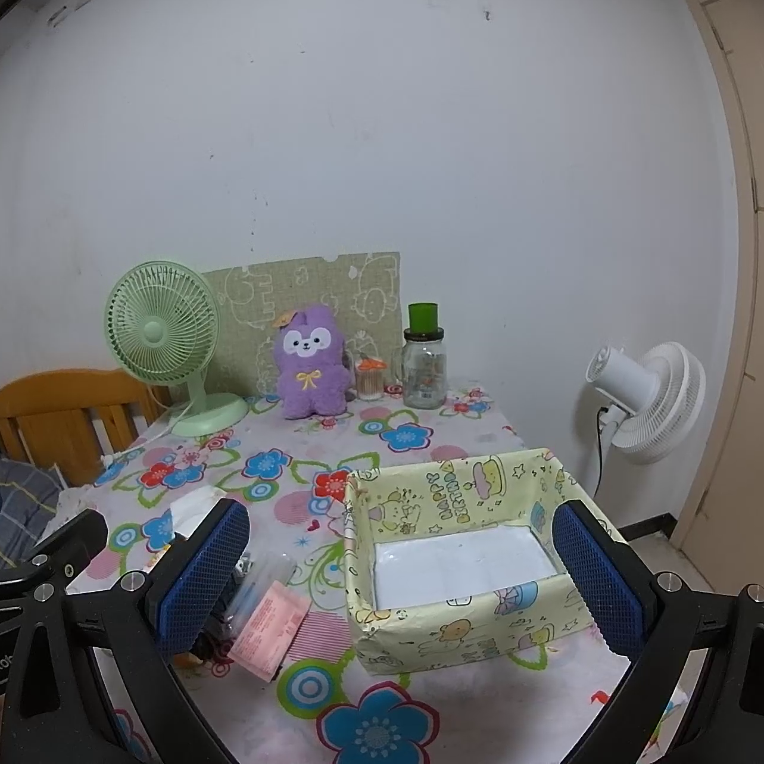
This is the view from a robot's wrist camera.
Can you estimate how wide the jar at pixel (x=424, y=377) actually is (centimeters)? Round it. Around 8 centimeters
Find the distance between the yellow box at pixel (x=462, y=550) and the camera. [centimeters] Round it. Around 34 centimeters
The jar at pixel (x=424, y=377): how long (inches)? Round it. Around 7 inches
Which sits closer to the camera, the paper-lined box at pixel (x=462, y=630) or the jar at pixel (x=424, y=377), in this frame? The paper-lined box
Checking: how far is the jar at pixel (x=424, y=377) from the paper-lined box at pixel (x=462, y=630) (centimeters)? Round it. Around 49 centimeters
